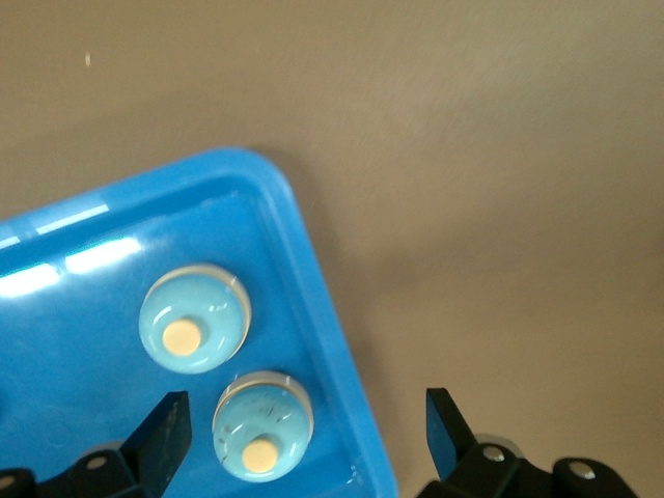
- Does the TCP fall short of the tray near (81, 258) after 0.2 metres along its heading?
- No.
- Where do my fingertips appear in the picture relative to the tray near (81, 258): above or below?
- Below.
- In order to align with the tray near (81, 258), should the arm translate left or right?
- Left.
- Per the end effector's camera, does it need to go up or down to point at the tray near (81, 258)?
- Up.
